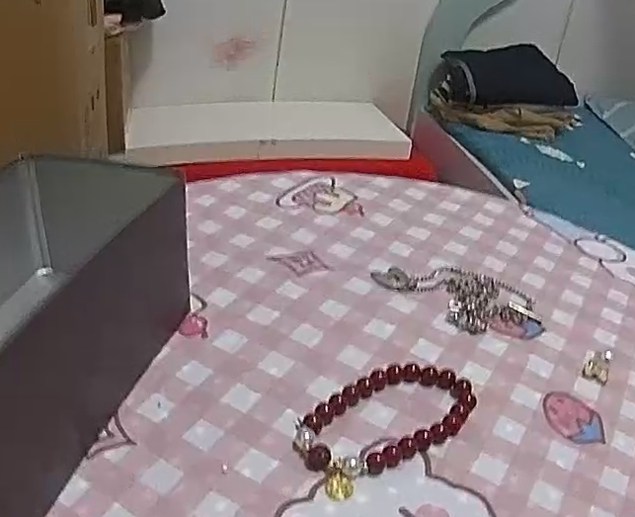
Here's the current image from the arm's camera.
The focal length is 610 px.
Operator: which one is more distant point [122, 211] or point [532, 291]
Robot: Point [532, 291].
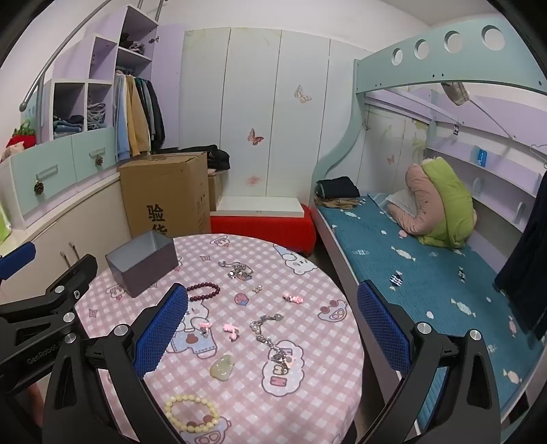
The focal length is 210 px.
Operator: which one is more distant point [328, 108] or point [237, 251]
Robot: Point [328, 108].
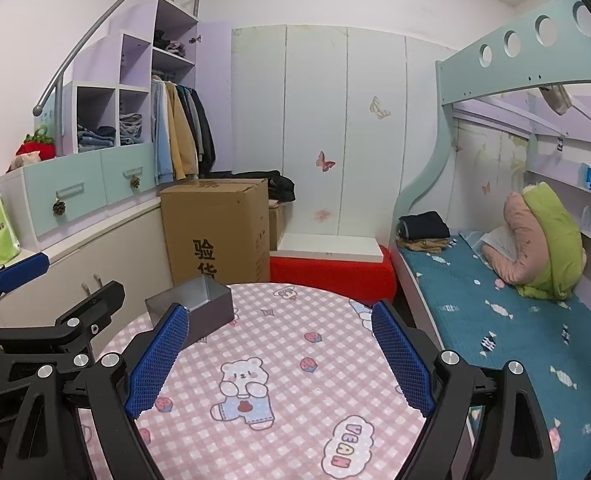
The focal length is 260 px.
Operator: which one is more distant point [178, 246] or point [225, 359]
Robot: Point [178, 246].
